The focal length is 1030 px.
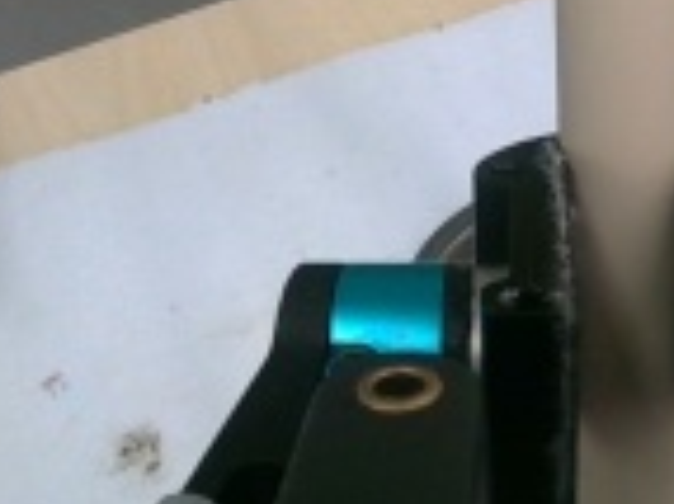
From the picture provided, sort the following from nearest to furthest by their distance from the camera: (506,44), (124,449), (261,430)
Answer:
(261,430), (124,449), (506,44)

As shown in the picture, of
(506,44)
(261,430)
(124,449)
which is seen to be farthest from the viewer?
(506,44)

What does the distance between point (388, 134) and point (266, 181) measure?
0.063 meters

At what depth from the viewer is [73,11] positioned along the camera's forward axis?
5.503ft

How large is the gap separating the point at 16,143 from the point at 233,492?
1.700 ft

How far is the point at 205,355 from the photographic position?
17.35 inches

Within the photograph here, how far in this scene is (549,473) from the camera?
0.079 meters

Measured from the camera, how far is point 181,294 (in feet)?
1.517

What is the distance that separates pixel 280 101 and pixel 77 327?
150mm

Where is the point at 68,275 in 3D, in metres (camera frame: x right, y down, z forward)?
(-0.115, 0.009, 0.480)

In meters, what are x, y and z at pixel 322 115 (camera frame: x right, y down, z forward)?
(-0.005, -0.069, 0.518)

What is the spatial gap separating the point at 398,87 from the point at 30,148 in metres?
0.192

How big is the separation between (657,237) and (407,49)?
45.3cm

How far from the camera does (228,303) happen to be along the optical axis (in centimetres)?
45.6

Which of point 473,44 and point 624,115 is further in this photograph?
point 473,44

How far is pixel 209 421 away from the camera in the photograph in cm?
42.1

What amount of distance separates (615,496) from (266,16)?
0.517 m

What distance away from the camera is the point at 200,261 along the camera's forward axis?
0.473m

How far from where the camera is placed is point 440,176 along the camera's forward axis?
481mm

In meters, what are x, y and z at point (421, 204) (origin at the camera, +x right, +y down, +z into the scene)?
(0.040, -0.022, 0.472)

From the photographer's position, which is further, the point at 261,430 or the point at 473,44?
the point at 473,44

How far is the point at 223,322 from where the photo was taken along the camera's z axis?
45.0 centimetres

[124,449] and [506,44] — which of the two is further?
[506,44]
